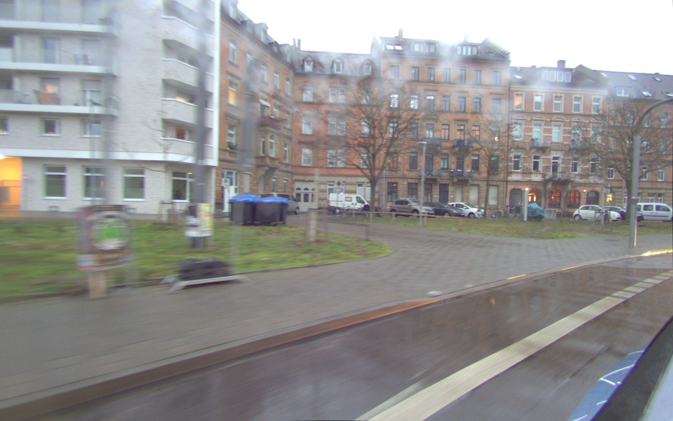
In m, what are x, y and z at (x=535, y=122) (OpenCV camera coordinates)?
(25.17, -9.96, 43.05)

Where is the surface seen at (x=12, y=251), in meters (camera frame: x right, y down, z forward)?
(-7.55, 1.02, 8.21)

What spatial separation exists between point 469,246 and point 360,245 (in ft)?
11.9

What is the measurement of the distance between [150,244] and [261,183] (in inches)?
1027

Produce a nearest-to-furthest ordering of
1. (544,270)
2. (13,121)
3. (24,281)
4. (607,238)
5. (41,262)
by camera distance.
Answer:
(24,281)
(41,262)
(544,270)
(607,238)
(13,121)

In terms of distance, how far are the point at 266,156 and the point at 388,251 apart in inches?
1017

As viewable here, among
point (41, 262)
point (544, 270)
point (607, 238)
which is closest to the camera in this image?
point (41, 262)

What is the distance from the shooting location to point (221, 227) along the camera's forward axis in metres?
15.3

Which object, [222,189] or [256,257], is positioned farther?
[222,189]

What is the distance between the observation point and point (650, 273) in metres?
8.18

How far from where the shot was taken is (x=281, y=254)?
878 centimetres

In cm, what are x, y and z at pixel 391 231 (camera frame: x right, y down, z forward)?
(277, 111, 1615)

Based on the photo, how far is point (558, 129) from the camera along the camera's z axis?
43561 mm

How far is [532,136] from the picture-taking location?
43084mm

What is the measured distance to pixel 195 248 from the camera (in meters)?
9.14

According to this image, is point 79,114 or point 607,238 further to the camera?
point 79,114

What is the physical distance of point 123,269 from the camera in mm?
6355

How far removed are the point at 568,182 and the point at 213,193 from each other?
4196cm

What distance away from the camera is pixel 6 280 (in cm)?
535

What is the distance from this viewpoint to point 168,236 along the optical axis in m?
11.3

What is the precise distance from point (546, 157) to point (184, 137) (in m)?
41.5

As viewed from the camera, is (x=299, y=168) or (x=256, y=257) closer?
(x=256, y=257)

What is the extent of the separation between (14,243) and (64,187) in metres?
19.9
